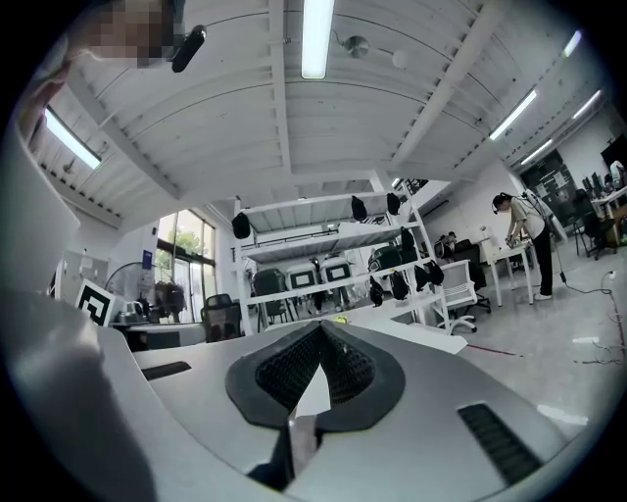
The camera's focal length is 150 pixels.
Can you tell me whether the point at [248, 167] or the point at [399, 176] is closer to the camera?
point at [248, 167]
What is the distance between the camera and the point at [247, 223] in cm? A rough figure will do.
129
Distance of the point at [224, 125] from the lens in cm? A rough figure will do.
123
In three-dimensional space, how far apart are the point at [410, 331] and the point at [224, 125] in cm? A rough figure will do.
256
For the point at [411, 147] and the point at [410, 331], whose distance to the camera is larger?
point at [411, 147]
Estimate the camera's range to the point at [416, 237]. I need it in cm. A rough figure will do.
476
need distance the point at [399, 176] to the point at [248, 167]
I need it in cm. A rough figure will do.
265
